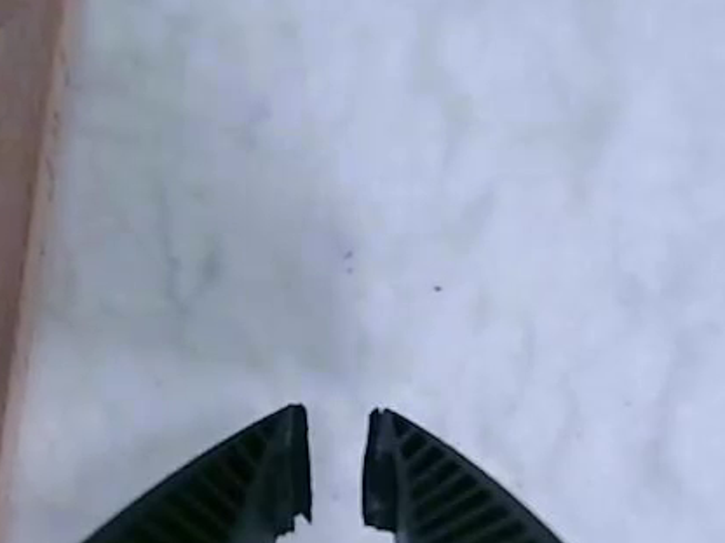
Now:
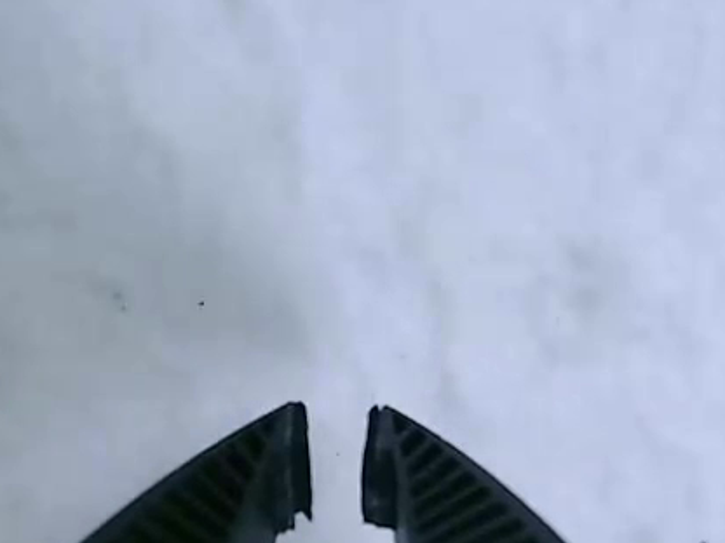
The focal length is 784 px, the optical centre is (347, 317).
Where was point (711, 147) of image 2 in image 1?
out of view
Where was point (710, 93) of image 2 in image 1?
out of view
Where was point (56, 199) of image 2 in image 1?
[324, 133]
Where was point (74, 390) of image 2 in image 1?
[267, 344]
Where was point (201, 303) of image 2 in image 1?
[438, 289]
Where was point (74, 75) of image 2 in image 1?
[394, 3]
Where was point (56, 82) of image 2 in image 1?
[371, 5]
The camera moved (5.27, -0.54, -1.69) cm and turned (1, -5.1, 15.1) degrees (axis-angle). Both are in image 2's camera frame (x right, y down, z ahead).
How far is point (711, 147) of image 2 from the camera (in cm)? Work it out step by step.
In image 1: out of view, so can't triangulate
Estimated depth ≈ 13.6 cm
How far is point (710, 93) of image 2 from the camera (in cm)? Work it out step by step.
In image 1: out of view, so can't triangulate
Estimated depth ≈ 13.4 cm
